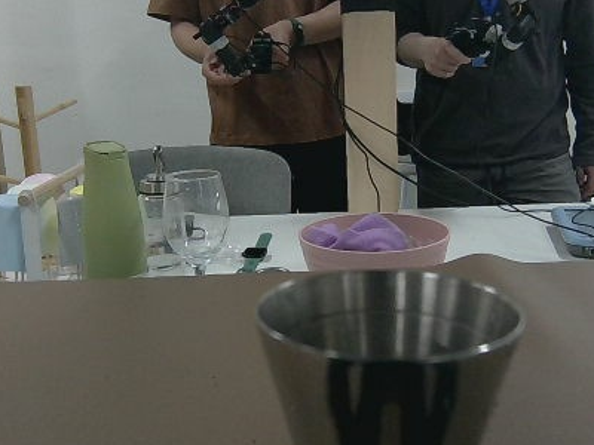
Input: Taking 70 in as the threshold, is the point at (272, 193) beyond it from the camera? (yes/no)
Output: No.
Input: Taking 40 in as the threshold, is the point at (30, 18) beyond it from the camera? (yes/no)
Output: Yes.
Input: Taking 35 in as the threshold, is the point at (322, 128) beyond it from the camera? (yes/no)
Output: Yes.
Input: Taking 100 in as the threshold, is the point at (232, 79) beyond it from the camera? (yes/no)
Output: No.
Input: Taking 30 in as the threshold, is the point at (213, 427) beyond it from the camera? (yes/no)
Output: No.
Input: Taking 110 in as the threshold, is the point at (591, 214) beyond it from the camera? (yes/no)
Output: No.
